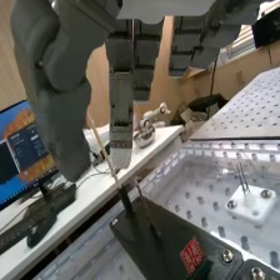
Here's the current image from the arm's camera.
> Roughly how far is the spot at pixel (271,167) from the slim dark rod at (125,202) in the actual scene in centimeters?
Roughly 20.7 cm
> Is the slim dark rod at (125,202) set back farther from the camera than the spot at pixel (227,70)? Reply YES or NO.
NO
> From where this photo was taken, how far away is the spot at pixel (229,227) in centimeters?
Roughly 18.4 cm
